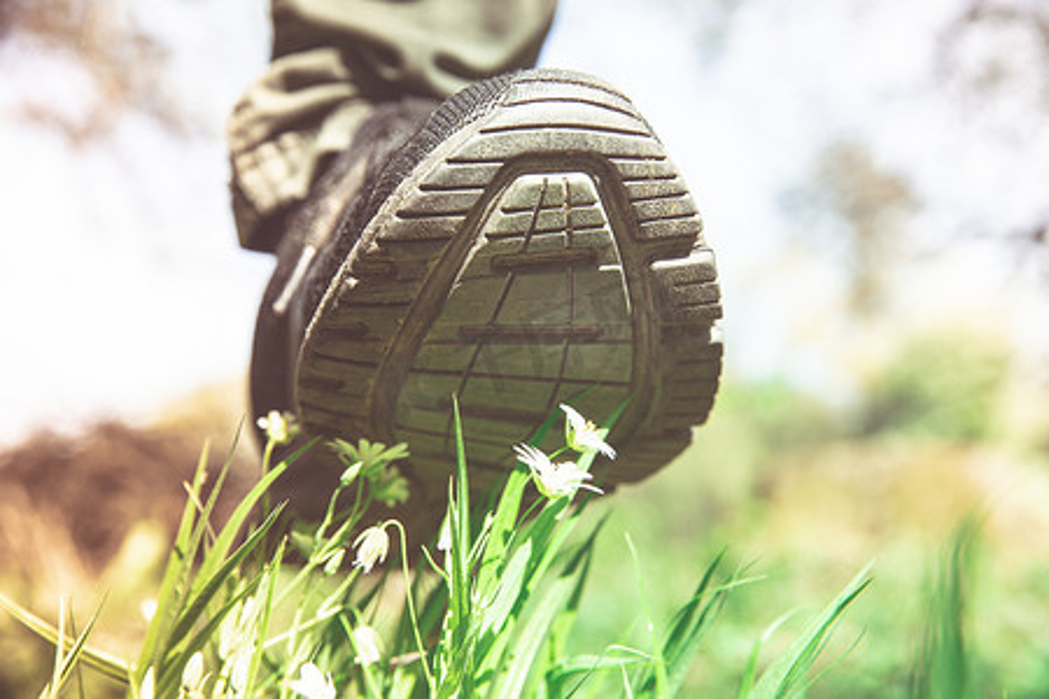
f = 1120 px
measured depth of the shoe seen at (504, 290) (centimetres) ... 27.9
range to point (670, 325) (centimetres) ... 29.4
depth to the white flower seen at (553, 474) (centimetres) ... 26.1
